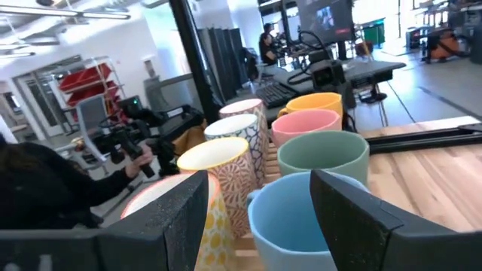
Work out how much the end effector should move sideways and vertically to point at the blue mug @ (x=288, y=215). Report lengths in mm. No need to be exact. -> Right: 33 millimetres, down: 84 millimetres.
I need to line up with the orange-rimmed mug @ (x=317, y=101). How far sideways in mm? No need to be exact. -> Right: 129 millimetres.
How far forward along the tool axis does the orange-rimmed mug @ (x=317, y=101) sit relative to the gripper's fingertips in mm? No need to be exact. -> Roughly 334 millimetres.
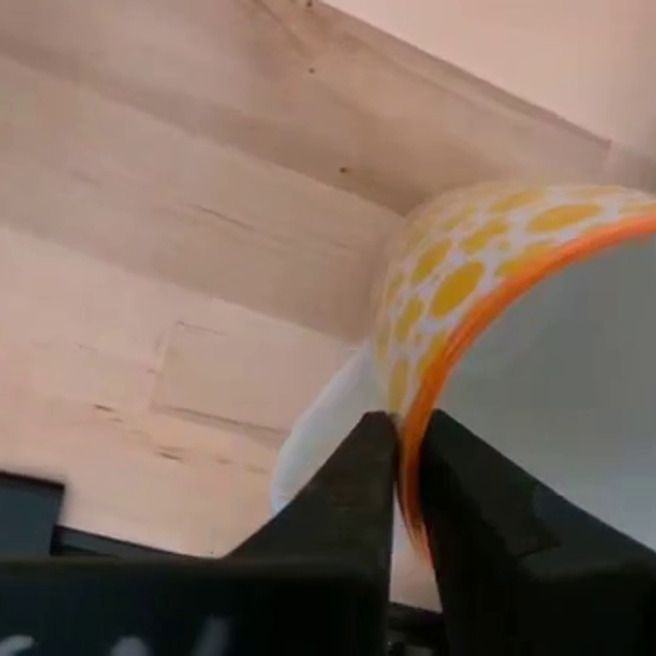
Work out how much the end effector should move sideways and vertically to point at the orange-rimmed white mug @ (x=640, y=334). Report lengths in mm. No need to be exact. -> Right: 55 millimetres, up: 8 millimetres.
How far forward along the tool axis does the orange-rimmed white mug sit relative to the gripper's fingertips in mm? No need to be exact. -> Roughly 30 millimetres.
